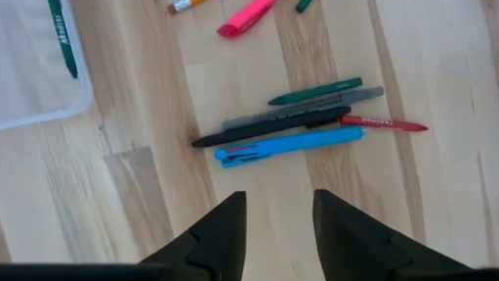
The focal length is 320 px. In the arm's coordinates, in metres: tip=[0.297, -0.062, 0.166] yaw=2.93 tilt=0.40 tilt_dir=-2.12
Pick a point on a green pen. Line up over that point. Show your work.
Green pen: at (57, 20)
Going straight down, the gripper lands at: (238, 177)
Offset right in the picture ≈ -0.141 m
Offset up in the picture ≈ 0.122 m
Picture right, in the arm's axes = (cos(yaw), sin(yaw)) = (cos(2.93), sin(2.93)) = (-0.978, 0.210)
Picture up, in the arm's axes = (-sin(yaw), cos(yaw)) = (-0.210, -0.978)
Move = offset right * picture right + offset up * picture up = -0.141 * (-0.978, 0.210) + 0.122 * (-0.210, -0.978) = (0.112, -0.149) m
Goal = tip + move = (0.297, -0.062) + (0.112, -0.149) = (0.409, -0.211) m
Distance to move = sqrt(0.112^2 + (-0.149)^2) = 0.186 m
Lined up before moving (within 0.02 m)? 0.186 >= 0.02, so no
